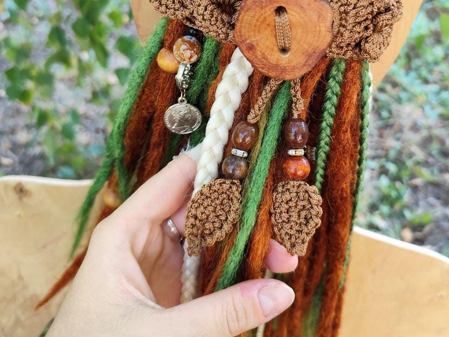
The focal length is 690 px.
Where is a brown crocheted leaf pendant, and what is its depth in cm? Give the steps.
Location: (296, 214)
Edges: (294, 255), (296, 181)
Apparent size = √((296 − 294)² + (255 − 181)²) = 74 px
Physical size ≈ 3.3 cm
Distance = focal length × physical size ÷ apparent size = 690 × 3.3 ÷ 74 = 30.8 cm
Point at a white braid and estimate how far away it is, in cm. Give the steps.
Location: (216, 147)
Edges: (182, 302), (238, 49)
Apparent size = √((238 − 182)² + (302 − 49)²) = 259 px
Physical size ≈ 12.2 cm
Distance = focal length × physical size ÷ apparent size = 690 × 12.2 ÷ 259 = 32.5 cm
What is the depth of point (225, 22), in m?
0.314
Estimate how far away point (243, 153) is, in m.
0.324
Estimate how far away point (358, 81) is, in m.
0.336
